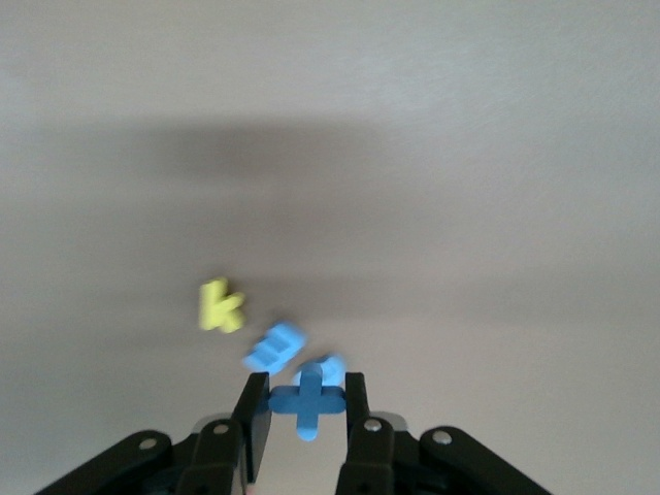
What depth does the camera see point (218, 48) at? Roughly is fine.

about 8in

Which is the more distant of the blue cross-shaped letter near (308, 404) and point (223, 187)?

point (223, 187)

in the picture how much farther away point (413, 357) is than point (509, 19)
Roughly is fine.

about 3in

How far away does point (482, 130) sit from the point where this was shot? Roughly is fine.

about 9in

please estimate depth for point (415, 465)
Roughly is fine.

about 4in

